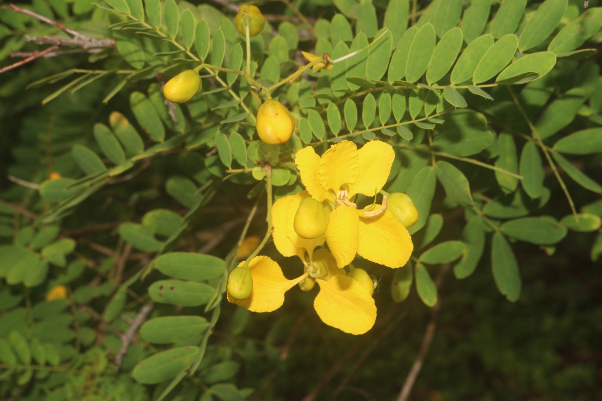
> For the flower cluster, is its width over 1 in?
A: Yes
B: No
A
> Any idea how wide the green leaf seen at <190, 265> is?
0.4 in
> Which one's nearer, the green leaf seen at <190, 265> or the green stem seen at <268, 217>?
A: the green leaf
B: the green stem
B
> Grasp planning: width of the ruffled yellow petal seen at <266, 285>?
0.7 in
